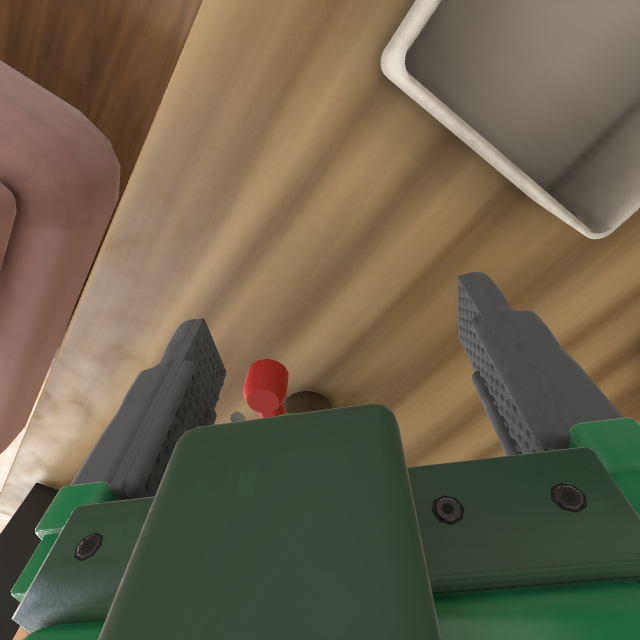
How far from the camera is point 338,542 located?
0.040m

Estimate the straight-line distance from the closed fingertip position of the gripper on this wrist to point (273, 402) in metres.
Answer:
0.063

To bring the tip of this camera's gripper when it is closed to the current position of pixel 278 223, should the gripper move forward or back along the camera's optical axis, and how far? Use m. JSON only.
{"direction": "forward", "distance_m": 0.082}

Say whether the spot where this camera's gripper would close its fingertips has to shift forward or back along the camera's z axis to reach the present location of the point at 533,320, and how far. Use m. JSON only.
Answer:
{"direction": "back", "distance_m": 0.045}

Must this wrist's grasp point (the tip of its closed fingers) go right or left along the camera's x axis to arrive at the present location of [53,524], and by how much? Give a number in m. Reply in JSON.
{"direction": "left", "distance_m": 0.061}

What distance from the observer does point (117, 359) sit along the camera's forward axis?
0.977 feet

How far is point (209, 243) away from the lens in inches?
9.75

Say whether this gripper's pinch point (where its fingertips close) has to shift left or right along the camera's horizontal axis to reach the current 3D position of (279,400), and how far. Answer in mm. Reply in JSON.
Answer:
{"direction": "left", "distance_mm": 25}

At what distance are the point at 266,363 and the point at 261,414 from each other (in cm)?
2.6

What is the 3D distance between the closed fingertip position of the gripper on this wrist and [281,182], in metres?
0.109

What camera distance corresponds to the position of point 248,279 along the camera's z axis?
0.854 ft

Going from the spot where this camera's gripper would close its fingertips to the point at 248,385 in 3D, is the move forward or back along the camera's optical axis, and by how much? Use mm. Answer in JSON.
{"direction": "forward", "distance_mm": 41}

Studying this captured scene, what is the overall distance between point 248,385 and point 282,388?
17 mm

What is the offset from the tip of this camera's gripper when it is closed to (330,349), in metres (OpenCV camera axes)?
(0.003, 0.018, 0.130)

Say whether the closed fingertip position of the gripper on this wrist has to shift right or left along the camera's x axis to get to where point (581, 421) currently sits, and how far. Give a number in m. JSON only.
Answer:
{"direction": "right", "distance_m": 0.048}

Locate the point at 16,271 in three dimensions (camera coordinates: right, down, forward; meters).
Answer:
(-0.527, -0.084, 0.705)

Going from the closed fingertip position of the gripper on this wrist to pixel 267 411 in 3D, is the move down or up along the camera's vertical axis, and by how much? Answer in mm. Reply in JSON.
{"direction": "down", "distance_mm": 43}

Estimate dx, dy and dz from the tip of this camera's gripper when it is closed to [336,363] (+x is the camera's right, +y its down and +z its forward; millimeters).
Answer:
(7, 29, 137)

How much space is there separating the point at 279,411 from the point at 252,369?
0.083ft

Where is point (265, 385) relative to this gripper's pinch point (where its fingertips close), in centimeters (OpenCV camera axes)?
(-3.1, 2.9, 3.9)
